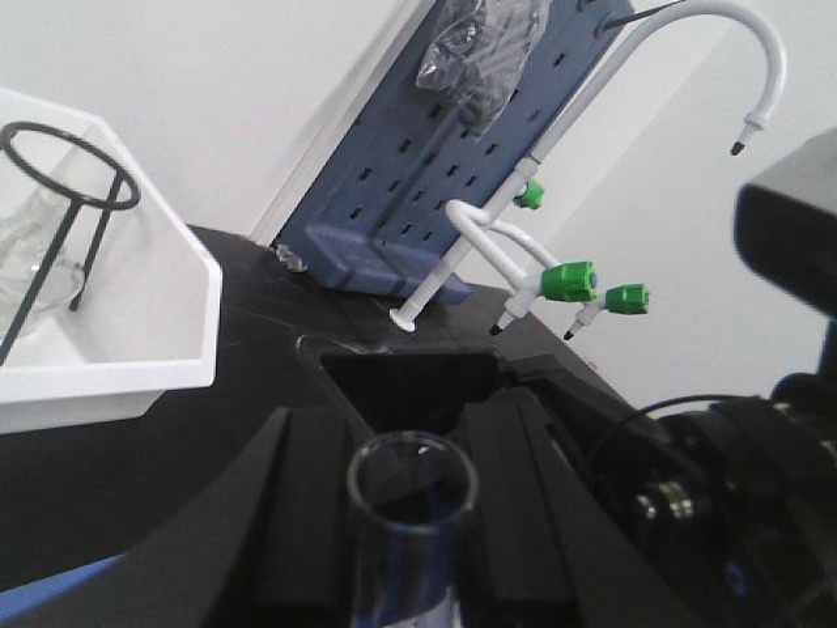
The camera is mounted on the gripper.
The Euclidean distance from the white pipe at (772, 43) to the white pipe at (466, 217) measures 14.4 inches.
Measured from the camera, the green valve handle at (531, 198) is 33.2 inches away.
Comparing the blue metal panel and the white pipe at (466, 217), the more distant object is the blue metal panel.
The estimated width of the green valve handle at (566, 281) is 2.0 inches.
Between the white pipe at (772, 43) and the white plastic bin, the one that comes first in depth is the white plastic bin.
